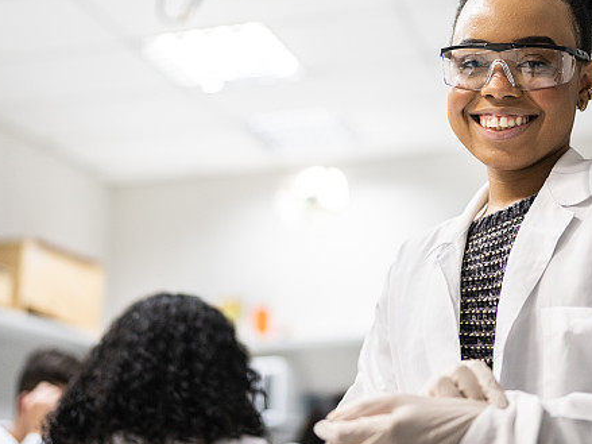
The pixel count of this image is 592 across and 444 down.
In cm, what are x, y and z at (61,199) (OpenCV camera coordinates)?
(-134, -13, 560)

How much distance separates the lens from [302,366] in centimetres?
546

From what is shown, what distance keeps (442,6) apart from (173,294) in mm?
2123

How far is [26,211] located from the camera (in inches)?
208

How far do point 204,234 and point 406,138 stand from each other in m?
1.45

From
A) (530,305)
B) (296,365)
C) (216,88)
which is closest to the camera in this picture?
(530,305)

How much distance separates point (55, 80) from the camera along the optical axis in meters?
4.54

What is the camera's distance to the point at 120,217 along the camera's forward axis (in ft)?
20.0

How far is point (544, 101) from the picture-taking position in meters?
0.99

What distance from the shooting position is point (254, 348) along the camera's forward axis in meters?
5.29

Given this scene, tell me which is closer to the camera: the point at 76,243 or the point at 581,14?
the point at 581,14

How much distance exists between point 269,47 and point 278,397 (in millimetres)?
1899

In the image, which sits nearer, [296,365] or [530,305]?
[530,305]

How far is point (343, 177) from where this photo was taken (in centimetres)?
551

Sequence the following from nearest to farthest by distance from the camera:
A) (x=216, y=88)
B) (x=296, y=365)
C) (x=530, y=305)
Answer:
(x=530, y=305) < (x=216, y=88) < (x=296, y=365)

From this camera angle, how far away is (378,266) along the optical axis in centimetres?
541

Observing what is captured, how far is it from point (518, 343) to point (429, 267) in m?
0.18

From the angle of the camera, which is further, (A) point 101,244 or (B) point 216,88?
(A) point 101,244

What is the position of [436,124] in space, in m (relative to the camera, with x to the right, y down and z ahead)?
(0.72, -0.50, 4.93)

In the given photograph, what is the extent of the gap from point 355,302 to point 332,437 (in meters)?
4.69

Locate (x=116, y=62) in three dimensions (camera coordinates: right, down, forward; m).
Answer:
(-0.80, -0.71, 4.33)

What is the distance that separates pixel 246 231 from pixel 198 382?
3.84 meters

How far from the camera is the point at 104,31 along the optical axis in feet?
13.2
